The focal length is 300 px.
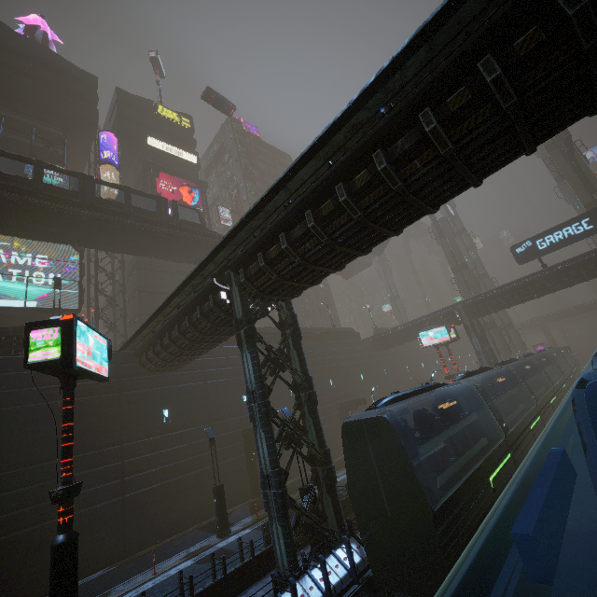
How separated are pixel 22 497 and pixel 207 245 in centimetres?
2292

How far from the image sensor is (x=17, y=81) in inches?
1361

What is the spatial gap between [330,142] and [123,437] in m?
20.8

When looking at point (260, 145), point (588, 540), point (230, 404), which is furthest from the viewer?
point (260, 145)

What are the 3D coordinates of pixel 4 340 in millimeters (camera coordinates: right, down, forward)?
(-17161, 2475, 17406)

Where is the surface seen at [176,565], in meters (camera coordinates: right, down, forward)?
(-5.78, 12.70, 14.18)

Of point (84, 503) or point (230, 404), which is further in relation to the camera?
point (230, 404)

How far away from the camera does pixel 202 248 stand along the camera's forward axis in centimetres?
3156

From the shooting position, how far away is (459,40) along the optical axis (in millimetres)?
6582

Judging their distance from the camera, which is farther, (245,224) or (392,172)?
(245,224)

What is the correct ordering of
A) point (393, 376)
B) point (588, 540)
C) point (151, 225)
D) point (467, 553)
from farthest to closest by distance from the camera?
1. point (393, 376)
2. point (151, 225)
3. point (588, 540)
4. point (467, 553)

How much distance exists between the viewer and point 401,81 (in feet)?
23.5

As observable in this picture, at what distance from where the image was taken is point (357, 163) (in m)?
8.33

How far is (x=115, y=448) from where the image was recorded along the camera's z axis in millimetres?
18344

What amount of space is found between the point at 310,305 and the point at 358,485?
148ft

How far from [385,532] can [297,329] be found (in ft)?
26.1

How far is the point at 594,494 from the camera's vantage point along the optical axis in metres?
13.3

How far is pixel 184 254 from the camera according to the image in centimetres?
3172

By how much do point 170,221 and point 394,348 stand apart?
35.4 meters

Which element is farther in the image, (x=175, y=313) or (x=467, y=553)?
(x=175, y=313)

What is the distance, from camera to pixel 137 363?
21000mm

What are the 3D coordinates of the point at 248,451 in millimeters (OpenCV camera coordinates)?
(-3892, 11968, 23281)

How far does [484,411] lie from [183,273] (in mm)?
37020
